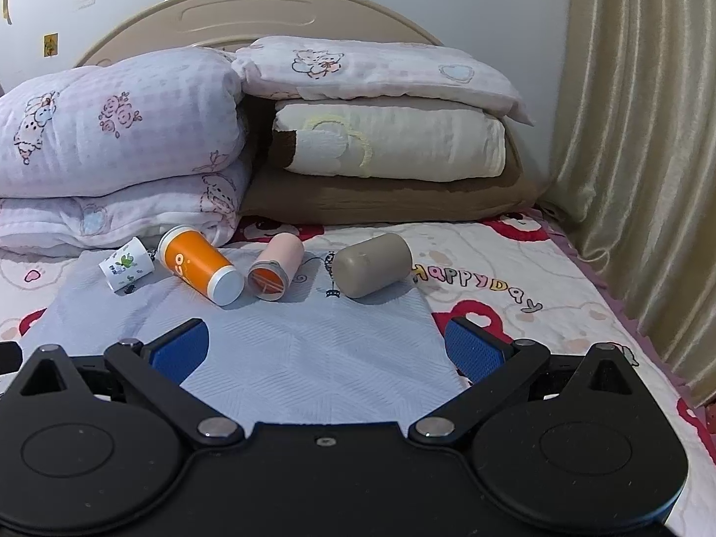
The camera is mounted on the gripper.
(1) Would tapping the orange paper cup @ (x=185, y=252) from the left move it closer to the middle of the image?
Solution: yes
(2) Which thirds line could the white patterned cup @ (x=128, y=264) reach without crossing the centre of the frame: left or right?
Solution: left
